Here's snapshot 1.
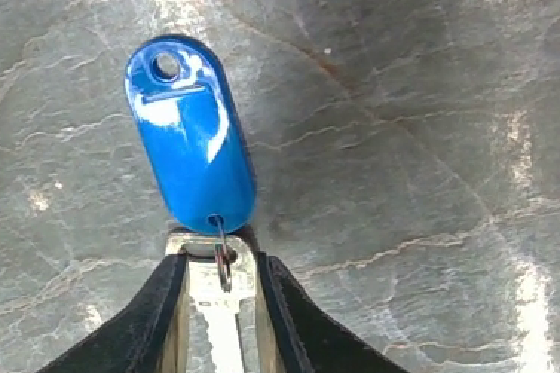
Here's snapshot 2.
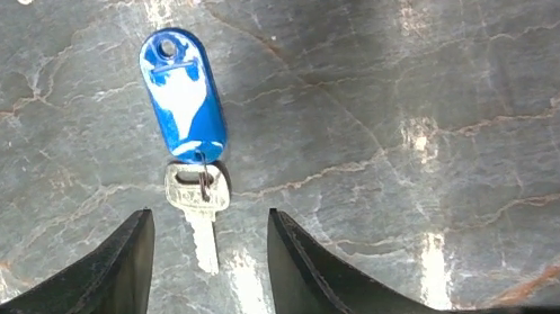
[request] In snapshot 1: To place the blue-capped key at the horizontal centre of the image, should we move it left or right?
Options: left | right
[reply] right
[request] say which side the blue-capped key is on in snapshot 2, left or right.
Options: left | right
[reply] left
